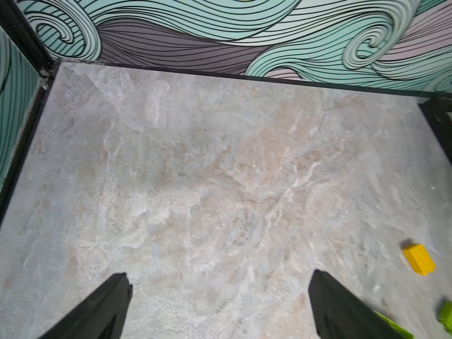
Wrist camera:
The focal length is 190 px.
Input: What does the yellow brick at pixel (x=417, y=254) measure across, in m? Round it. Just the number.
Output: 0.04
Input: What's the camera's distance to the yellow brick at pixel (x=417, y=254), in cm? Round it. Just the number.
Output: 34
